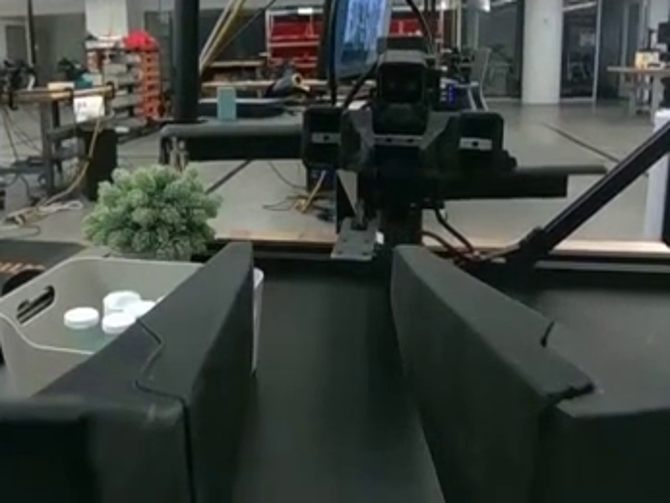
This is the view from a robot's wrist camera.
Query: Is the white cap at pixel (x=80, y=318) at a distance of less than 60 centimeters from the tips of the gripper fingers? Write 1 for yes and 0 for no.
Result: 1
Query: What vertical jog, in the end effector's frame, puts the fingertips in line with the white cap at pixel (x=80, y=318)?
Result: down: 21.3 centimeters
